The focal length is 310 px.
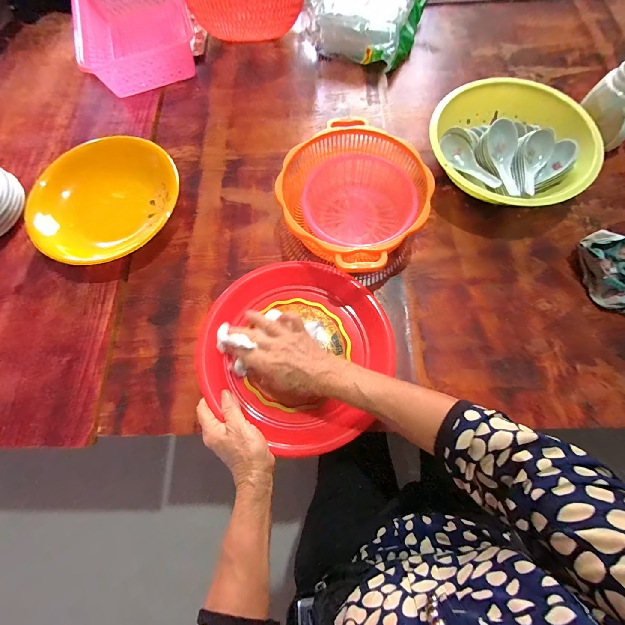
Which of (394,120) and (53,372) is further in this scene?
(394,120)

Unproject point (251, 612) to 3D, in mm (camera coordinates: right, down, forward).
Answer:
(-56, 275, 281)

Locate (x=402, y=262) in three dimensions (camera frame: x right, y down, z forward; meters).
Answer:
(0.142, -0.079, 0.484)

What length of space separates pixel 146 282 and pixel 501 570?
0.536 meters

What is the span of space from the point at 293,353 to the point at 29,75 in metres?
0.831

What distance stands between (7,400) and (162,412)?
229 mm

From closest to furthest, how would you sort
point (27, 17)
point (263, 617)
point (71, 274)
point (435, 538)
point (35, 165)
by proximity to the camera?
point (263, 617), point (435, 538), point (71, 274), point (35, 165), point (27, 17)

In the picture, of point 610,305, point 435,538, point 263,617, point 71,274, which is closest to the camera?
point 263,617

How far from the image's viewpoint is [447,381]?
42.2cm

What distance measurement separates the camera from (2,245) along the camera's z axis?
1.719 ft

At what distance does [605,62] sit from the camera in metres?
0.625

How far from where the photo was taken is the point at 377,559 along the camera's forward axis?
0.372 meters

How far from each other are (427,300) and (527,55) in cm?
61.5

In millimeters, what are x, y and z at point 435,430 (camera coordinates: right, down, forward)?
(119, 114, 298)

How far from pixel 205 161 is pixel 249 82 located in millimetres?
206

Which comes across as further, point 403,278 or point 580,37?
point 580,37

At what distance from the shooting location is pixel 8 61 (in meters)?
0.658

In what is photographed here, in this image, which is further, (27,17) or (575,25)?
(27,17)

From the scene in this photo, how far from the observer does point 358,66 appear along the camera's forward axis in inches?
24.75

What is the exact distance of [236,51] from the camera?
25.03 inches

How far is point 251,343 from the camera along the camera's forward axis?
1.284 ft

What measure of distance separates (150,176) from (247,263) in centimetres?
23.6

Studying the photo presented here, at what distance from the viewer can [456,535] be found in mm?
370
